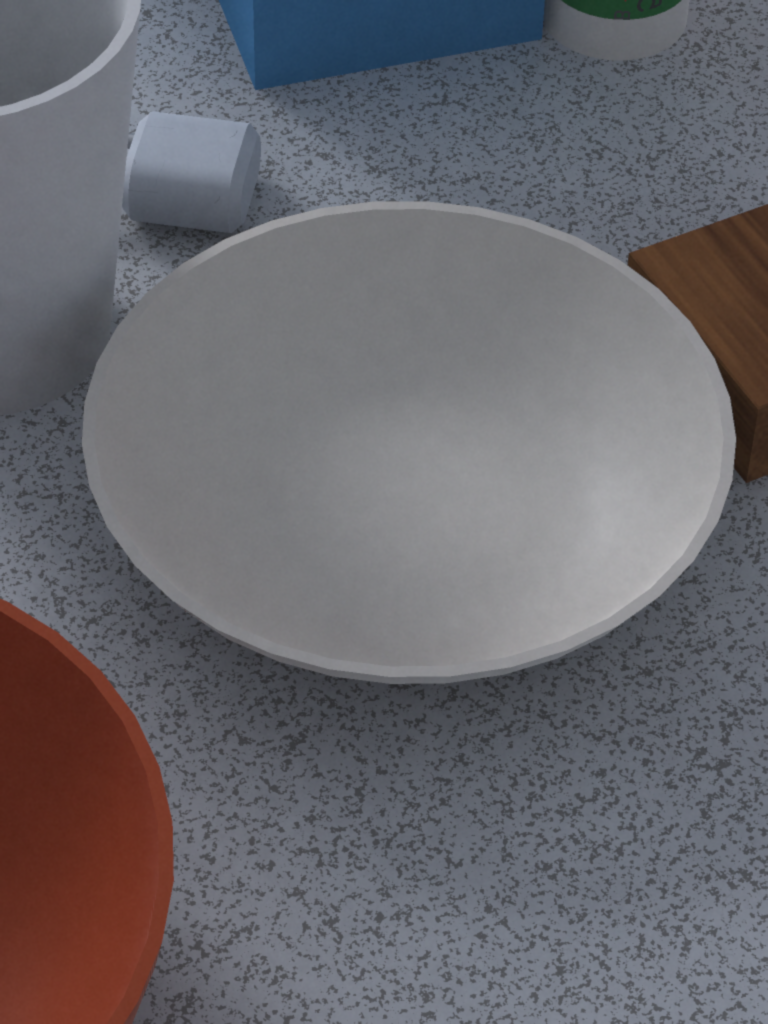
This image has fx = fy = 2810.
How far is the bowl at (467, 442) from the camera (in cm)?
67.1
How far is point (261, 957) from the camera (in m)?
0.61
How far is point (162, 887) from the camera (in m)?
0.57
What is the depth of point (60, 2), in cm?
70.0
